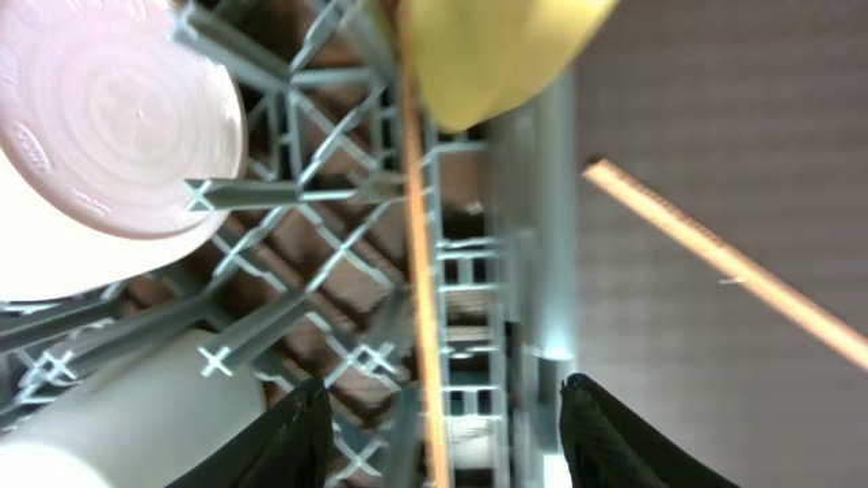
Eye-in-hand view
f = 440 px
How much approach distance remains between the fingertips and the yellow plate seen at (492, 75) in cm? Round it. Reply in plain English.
4cm or so.
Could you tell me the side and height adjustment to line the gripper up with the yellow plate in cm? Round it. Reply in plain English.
I'd say 1cm right and 6cm up.
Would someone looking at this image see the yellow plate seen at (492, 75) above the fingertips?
Yes.
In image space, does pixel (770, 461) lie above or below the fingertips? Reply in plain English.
In the image, pixel (770, 461) is below the fingertips.
